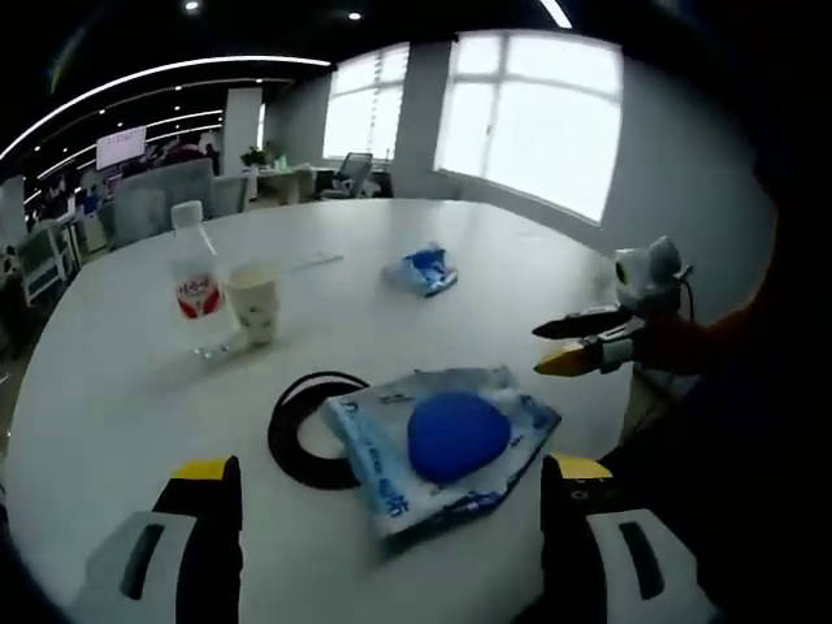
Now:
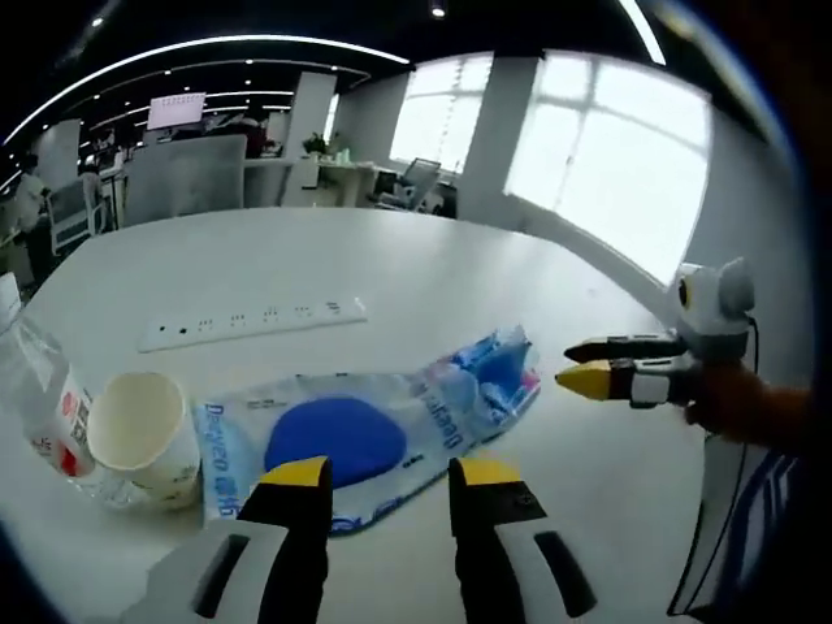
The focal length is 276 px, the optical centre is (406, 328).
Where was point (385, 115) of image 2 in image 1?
[313, 117]
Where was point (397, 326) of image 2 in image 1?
[366, 254]
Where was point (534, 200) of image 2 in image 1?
[463, 171]
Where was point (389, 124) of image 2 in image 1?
[318, 125]
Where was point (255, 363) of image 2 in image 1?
[288, 280]
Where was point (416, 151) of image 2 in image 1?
[348, 146]
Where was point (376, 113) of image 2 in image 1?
[304, 117]
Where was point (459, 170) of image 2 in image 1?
[390, 157]
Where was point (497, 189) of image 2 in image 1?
[427, 167]
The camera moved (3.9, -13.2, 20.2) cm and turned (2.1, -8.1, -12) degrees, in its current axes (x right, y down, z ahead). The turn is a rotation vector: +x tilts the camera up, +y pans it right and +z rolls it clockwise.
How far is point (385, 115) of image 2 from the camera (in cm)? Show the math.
Match in image 1: (313, 117)
Lens distortion: too large to triangulate
Depth by eye ≈ 364.3 cm
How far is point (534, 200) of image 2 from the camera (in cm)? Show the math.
Match in image 1: (463, 171)
Lens distortion: too large to triangulate
Depth by eye ≈ 218.9 cm
